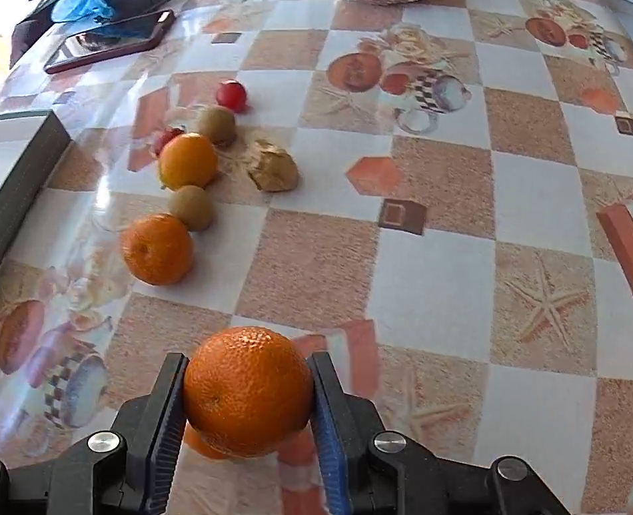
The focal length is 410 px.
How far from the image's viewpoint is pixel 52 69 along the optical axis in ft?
1.20

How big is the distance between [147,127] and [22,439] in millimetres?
236

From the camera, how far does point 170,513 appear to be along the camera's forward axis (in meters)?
0.15

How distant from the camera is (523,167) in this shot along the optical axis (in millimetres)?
227

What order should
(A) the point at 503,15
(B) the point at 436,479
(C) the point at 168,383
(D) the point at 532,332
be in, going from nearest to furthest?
(B) the point at 436,479 → (C) the point at 168,383 → (D) the point at 532,332 → (A) the point at 503,15

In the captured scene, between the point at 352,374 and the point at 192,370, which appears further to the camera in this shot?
the point at 352,374

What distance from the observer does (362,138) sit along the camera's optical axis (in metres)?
0.25

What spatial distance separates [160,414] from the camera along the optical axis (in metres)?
0.08

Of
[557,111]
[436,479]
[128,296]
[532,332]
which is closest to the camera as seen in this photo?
[436,479]

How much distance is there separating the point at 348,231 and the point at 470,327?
81 mm

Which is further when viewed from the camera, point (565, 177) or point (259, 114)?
point (259, 114)

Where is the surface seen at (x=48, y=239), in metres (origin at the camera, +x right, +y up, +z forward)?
(-0.185, 0.013, 0.242)

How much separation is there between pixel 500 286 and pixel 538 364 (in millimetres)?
44

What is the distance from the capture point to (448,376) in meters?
0.18

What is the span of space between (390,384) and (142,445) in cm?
12.7

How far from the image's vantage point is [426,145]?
0.795 ft

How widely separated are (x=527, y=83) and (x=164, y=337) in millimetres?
303

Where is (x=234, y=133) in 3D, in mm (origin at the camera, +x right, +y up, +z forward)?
(-52, 81, 255)

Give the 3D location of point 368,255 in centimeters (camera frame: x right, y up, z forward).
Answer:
(2.7, 0.1, 21.1)

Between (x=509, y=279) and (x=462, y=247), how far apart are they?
0.03 m

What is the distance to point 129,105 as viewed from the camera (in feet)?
0.99

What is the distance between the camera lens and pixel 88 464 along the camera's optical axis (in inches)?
2.39

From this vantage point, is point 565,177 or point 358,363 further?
point 565,177
